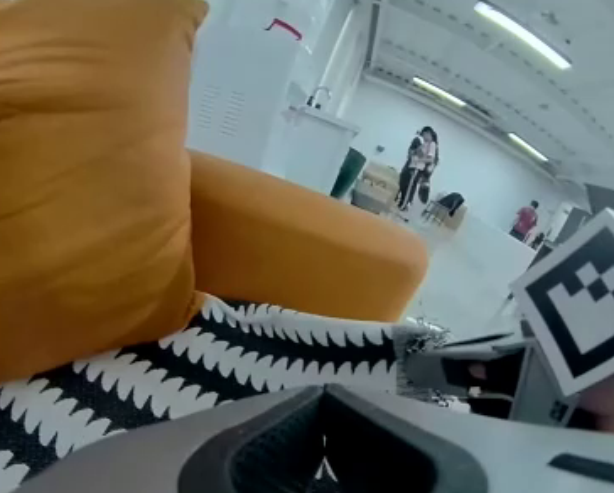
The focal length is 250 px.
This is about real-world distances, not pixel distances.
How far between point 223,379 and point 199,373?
0.076 ft

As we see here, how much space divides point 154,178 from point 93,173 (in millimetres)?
49

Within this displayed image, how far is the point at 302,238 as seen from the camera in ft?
0.896

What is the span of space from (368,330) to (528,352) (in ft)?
0.480

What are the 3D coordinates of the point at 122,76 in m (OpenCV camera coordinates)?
(-0.132, -0.122, 0.141)

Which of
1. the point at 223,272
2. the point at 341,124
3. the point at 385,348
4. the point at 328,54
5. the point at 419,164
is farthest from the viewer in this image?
the point at 419,164

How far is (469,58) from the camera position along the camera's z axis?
3119mm

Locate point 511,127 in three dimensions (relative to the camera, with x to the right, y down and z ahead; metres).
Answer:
(4.405, -2.695, 4.303)

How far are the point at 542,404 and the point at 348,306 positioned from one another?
0.226 metres

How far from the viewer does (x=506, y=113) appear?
13.233 ft

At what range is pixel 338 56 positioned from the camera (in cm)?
292.2

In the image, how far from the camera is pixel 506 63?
246.5 cm

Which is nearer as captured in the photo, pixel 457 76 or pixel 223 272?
pixel 223 272

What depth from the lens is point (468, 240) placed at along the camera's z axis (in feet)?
11.618

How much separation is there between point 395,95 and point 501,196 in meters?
3.352

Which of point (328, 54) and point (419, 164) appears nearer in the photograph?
point (328, 54)

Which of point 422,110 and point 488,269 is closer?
point 488,269

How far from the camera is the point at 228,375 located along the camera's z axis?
0.227m

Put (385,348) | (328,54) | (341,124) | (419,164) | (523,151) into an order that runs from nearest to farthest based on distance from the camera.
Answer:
(385,348), (341,124), (328,54), (419,164), (523,151)

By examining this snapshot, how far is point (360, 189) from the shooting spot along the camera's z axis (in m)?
2.670

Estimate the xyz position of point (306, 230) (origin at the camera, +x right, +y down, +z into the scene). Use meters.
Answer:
(-0.001, -0.017, 0.271)

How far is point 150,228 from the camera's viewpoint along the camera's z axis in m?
0.187

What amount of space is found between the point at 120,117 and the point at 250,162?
1.830ft
